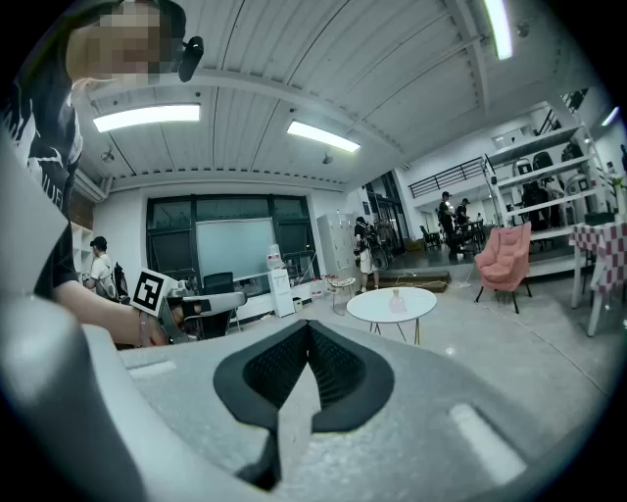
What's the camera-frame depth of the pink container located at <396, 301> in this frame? about 0.62 metres
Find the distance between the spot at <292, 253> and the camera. about 3.49 metres
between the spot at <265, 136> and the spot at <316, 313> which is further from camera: the spot at <316, 313>
